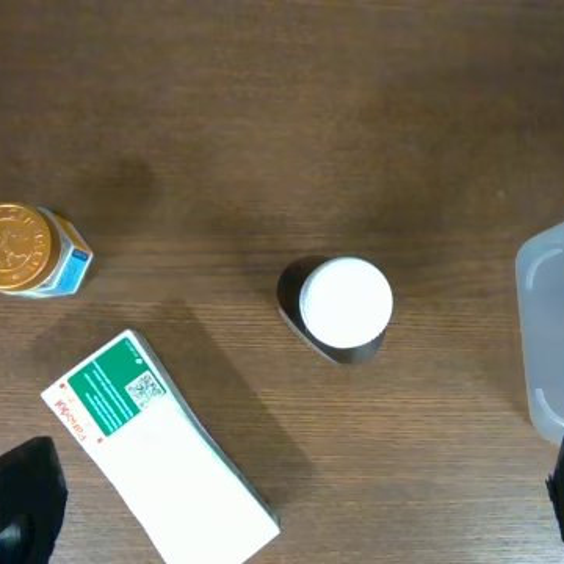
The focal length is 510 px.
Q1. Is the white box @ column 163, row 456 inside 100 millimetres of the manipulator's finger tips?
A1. no

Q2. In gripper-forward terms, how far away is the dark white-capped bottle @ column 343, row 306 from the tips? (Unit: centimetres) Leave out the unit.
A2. 7.3

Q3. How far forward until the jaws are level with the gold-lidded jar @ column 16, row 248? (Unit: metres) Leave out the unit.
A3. 0.134

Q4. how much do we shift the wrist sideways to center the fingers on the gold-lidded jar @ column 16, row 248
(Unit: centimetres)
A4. left 12.9

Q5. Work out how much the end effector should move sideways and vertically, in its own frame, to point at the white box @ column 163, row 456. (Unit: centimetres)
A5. left 6.9, down 10.4

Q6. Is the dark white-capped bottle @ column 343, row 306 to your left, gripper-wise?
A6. no

